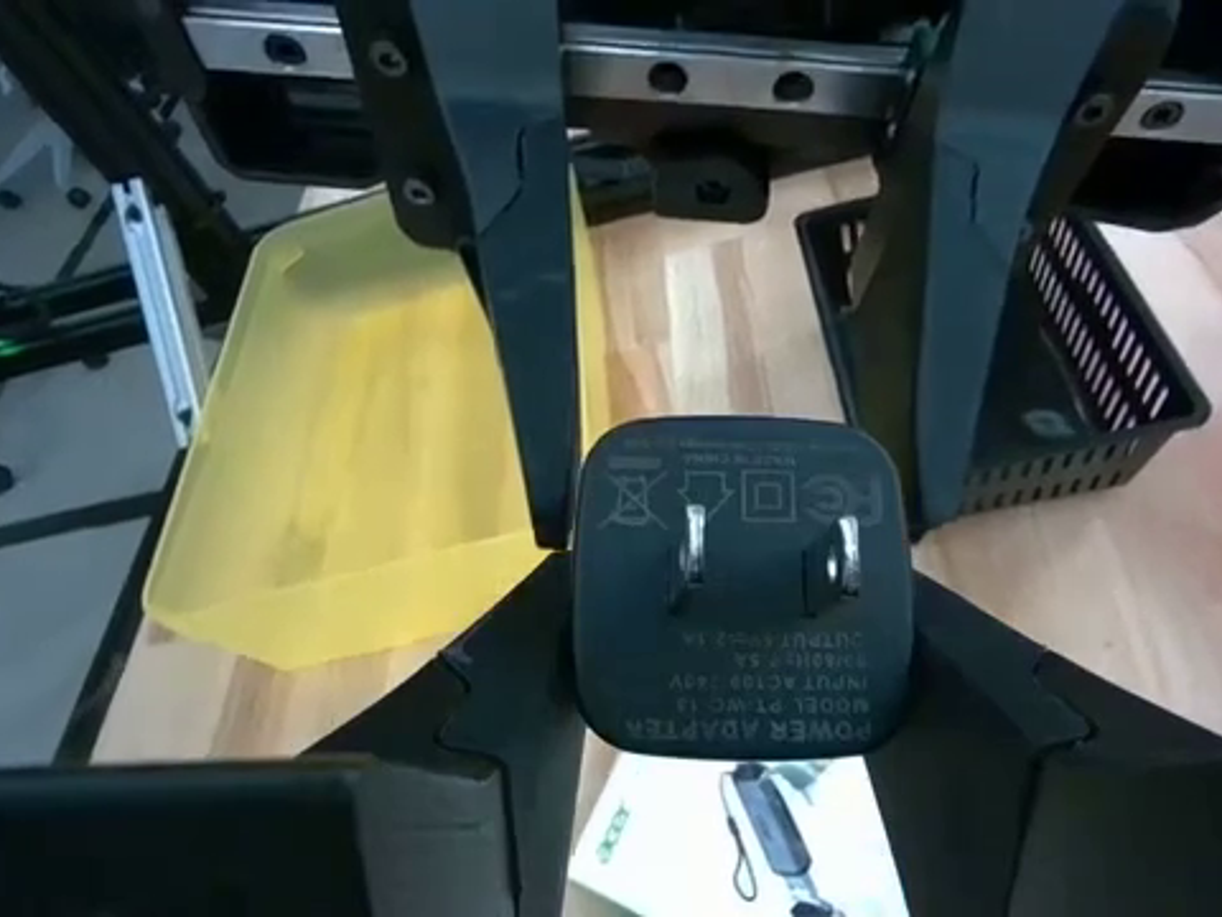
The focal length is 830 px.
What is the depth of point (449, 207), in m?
0.121
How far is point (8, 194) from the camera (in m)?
2.935
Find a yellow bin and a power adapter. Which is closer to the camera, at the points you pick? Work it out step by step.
Yellow bin: at (352, 436), depth ≈ 44.1 cm
Power adapter: at (729, 592), depth ≈ 7.5 cm
Compare the depths: 7.5 < 44.1
Closer to the camera: power adapter
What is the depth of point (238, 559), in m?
0.364
